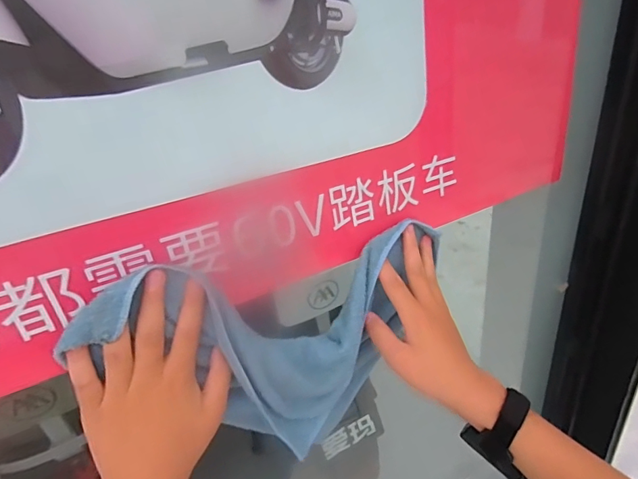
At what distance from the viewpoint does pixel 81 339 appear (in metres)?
0.35

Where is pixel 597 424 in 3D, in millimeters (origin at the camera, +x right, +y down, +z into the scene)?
(531, 351, 754)

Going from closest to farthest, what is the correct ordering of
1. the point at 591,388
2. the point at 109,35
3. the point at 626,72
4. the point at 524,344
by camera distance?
the point at 109,35
the point at 626,72
the point at 591,388
the point at 524,344

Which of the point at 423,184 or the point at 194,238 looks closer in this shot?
the point at 194,238

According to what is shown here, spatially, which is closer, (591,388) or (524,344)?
(591,388)

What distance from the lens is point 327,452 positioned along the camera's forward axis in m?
1.18

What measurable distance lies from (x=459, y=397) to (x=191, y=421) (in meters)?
0.24

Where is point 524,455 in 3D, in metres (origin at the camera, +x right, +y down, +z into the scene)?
(0.189, 0.196, 0.373)

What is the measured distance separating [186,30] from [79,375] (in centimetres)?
26.8

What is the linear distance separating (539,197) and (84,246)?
0.69m

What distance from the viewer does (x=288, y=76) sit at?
0.36 m

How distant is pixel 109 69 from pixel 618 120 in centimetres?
60.5

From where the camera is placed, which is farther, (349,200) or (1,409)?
(1,409)

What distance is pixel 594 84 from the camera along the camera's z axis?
54.3 centimetres

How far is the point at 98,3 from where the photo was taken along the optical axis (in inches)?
11.61

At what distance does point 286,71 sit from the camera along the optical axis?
361 millimetres

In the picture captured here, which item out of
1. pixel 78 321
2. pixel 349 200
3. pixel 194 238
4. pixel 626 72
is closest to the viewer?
pixel 78 321

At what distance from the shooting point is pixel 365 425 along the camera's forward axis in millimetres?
1213

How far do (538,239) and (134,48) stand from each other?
72.3cm

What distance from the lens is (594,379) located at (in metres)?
0.73

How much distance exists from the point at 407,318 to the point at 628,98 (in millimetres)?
436

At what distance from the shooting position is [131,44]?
310 millimetres

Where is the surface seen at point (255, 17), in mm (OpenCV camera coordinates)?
(-45, -170, 337)
